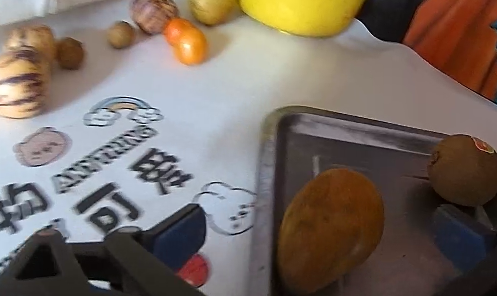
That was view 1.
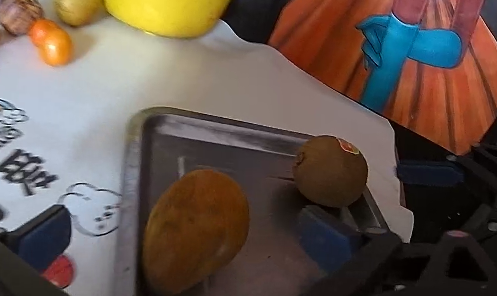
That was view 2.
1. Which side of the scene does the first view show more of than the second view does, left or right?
left
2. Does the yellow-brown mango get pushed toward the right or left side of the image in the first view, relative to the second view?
right
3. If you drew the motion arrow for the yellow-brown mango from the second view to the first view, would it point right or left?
right
